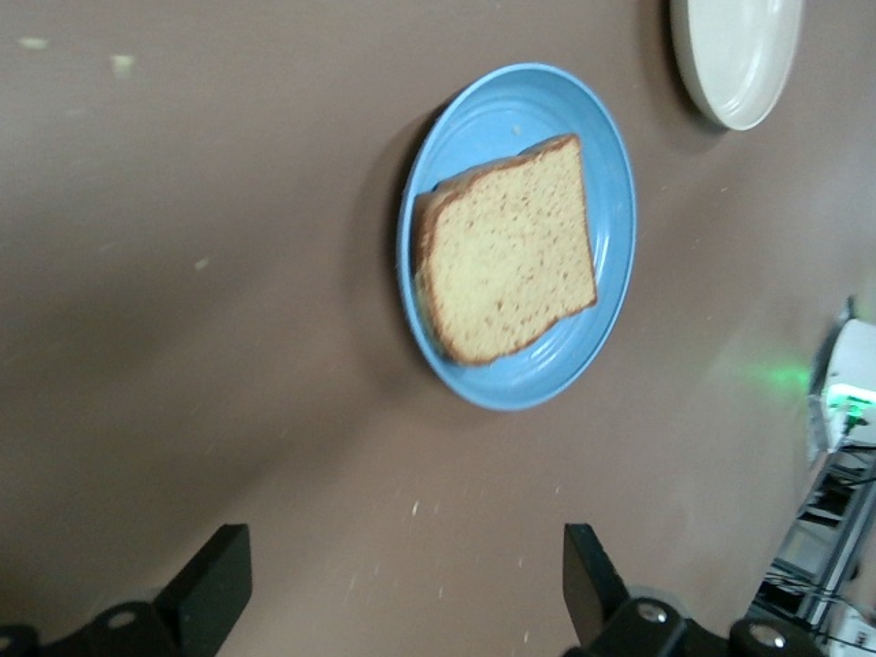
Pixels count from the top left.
### Would nudging the bread slice at [503, 260] a little to the left in the camera's view make the gap between the bread slice at [503, 260] and the gripper larger or smaller?
A: larger
B: smaller
B

### If a vertical line through the gripper splits the frame and I delete the piece lacking the bread slice at [503, 260], is it the right or left piece that gets deleted?
A: left
B: right
A

